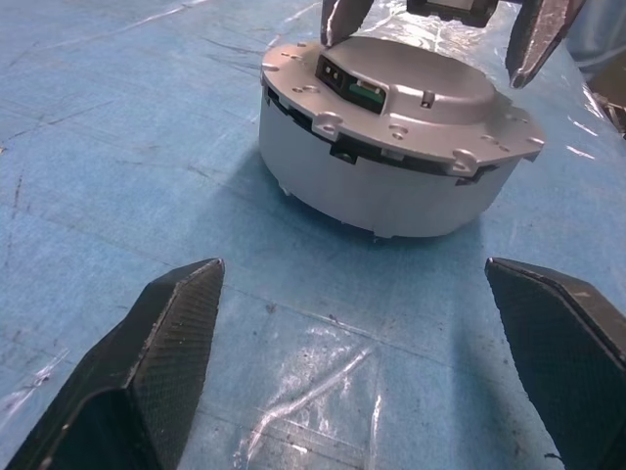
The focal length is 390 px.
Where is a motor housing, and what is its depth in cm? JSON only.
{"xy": [371, 187], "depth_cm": 10.7}
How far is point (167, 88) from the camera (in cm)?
17.7
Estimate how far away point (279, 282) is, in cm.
11.1
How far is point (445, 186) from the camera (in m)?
0.107
